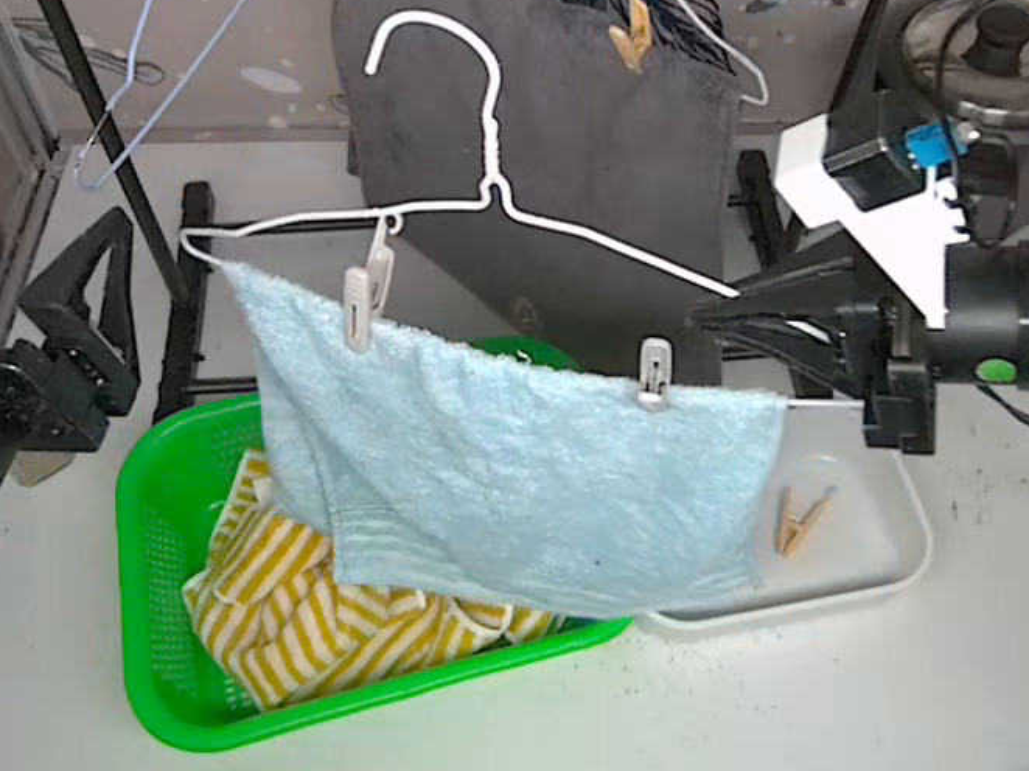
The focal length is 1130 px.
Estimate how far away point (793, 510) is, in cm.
93.8
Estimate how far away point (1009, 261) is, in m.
0.45
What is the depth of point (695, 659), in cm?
87.5
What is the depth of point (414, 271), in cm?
111.3
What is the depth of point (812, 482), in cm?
95.8
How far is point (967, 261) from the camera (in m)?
0.46
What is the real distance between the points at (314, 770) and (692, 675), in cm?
29.2
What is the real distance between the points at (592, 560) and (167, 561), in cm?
38.0
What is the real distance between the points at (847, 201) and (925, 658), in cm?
59.9
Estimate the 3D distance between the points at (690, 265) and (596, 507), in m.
0.22
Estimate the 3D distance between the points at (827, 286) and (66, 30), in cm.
59.6
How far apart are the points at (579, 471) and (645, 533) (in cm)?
6.4
